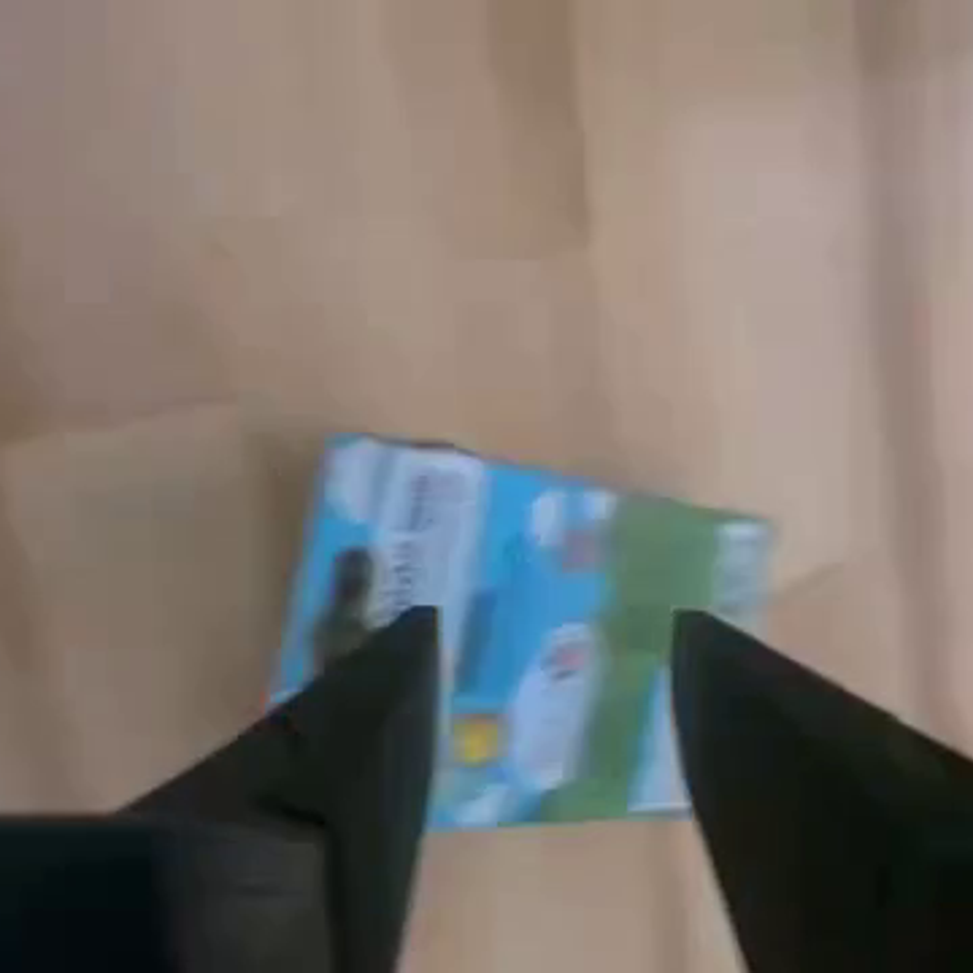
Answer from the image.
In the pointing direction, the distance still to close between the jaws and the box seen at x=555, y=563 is 60mm.
